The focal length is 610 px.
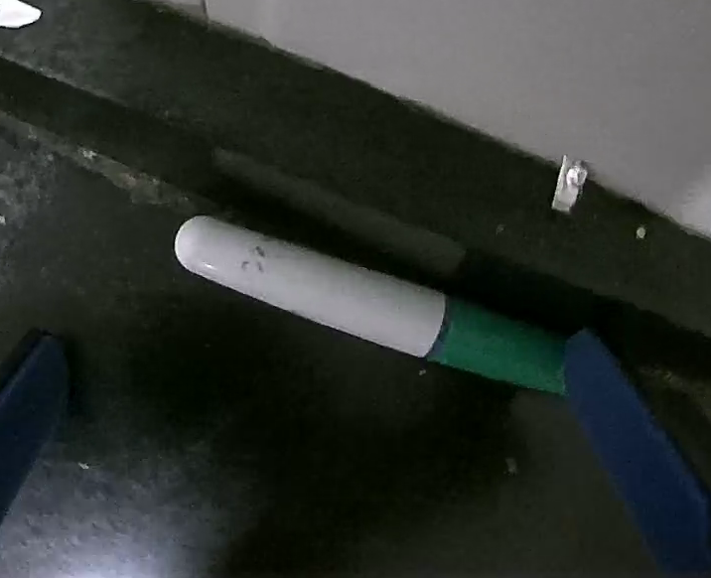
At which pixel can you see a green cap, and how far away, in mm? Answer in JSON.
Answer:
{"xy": [502, 347], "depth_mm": 120}

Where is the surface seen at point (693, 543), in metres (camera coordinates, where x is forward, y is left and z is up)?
(0.070, -0.046, -0.037)

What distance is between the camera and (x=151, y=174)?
11.9 cm

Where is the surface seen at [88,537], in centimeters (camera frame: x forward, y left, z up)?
(11.1, 5.3, -5.4)

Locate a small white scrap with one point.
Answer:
(6, 10)

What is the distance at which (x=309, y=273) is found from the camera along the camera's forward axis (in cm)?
11.4

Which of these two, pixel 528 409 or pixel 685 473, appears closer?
pixel 685 473

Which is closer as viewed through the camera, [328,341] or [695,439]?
[695,439]

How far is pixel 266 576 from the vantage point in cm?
11.7

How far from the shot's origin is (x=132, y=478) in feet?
0.374

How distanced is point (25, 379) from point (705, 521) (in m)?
0.109

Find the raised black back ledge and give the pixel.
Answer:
(308, 111)

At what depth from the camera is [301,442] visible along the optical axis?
0.121m

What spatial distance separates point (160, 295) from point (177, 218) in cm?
1.6

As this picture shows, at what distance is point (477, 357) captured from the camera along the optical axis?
0.119m

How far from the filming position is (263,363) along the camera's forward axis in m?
0.121

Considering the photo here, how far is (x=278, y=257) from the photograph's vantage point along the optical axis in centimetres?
11.4

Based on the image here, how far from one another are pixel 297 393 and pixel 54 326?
51 millimetres
